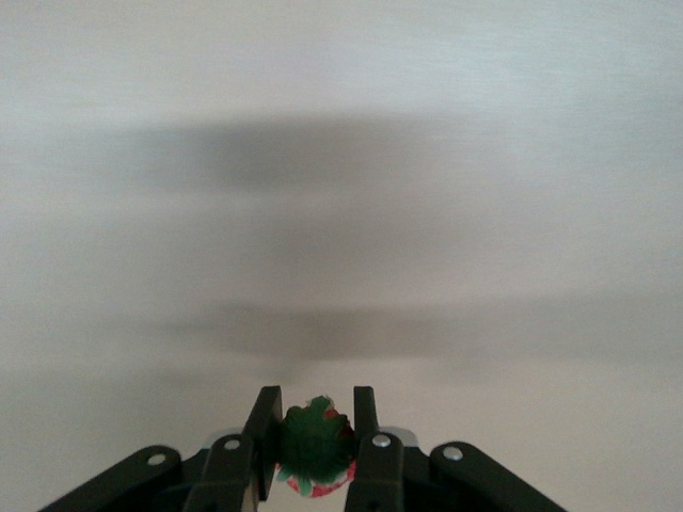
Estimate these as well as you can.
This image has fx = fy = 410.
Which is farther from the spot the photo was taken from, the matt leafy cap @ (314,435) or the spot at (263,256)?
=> the spot at (263,256)
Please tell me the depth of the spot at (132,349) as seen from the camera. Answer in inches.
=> Close to 9.7 inches.
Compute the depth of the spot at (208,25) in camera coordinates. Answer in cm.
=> I'd say 18.4 centimetres.
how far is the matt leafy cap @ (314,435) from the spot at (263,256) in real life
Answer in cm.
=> Close to 10.4 centimetres.
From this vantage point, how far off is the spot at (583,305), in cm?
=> Roughly 20.8 centimetres.
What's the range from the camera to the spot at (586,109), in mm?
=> Depth: 179 millimetres.
